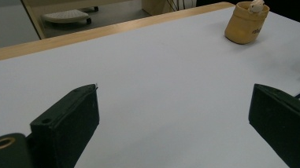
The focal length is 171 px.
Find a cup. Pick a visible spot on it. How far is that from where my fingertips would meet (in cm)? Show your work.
Where the fingertips would meet: at (171, 91), depth ≈ 11.2 cm
Cup: at (247, 24), depth ≈ 37.6 cm
Forward = object depth - fingertip depth = 37.6 - 11.2 = 26.4 cm
Right of the fingertips ≈ 19.4 cm
Down from the fingertips ≈ -13.4 cm
Total distance = sqrt(forward^2 + right^2 + down^2) = sqrt(26.4^2 + 19.4^2 + (-13.4)^2) = 35.4 cm
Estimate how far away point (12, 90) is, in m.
0.28
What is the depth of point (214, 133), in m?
0.23
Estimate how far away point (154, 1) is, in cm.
181.6
